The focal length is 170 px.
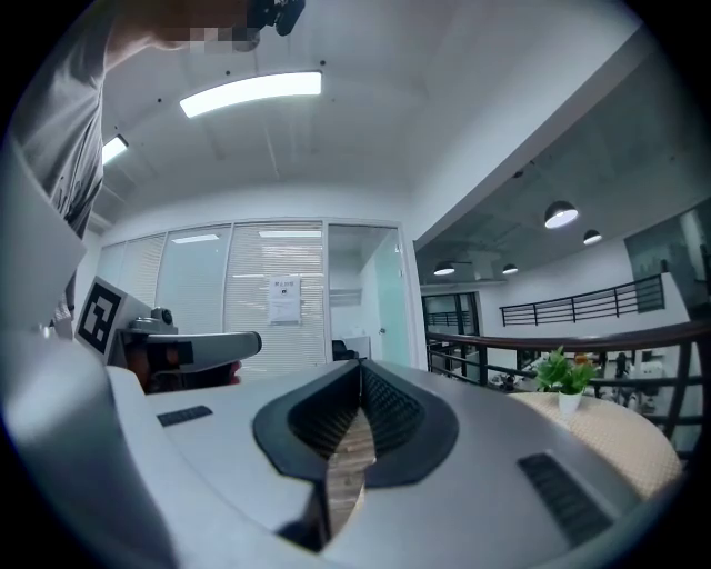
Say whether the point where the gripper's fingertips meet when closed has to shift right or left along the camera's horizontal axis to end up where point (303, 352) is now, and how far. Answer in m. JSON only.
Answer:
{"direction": "left", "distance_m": 0.567}

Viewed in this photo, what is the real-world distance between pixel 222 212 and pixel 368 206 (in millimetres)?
1882

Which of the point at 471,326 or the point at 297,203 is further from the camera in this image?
the point at 471,326

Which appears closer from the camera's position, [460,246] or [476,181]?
[476,181]

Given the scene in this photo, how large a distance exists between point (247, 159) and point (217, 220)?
3.548 feet

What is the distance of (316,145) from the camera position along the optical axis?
1.997 metres

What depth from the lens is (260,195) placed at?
71.45 inches

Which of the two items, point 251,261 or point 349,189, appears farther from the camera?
point 349,189

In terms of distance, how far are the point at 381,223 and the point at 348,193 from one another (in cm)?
59.9

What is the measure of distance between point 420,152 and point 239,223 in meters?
2.386

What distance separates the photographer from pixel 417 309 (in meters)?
1.860

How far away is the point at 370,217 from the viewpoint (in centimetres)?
202.5

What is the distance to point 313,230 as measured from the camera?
186.3 cm

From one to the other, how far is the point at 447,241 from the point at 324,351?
4.965 metres

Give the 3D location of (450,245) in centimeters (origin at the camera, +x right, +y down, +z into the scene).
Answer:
(290.8, -116.4, 501.4)

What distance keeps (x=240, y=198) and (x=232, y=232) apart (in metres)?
0.516

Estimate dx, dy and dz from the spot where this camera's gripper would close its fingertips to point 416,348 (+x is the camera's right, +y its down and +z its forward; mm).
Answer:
(628, 713, 1661)

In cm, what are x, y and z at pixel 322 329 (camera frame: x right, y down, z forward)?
(-39.2, 49.8, 164.8)

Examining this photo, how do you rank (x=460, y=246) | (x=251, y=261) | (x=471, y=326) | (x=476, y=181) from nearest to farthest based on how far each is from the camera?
1. (x=476, y=181)
2. (x=251, y=261)
3. (x=460, y=246)
4. (x=471, y=326)

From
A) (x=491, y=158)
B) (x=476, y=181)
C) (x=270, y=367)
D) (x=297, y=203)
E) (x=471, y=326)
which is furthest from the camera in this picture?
(x=471, y=326)

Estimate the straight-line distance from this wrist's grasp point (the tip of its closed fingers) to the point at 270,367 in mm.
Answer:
1808

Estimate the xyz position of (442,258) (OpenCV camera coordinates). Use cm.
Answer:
(258.2, -70.9, 496.9)

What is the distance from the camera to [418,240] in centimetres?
205.6

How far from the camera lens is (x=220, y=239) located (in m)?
1.604

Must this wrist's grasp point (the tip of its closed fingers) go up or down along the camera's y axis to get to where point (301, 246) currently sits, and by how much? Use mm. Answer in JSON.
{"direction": "up", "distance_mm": 441}

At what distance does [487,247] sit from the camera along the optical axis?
5.097m

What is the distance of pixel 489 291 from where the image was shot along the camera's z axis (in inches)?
246.01
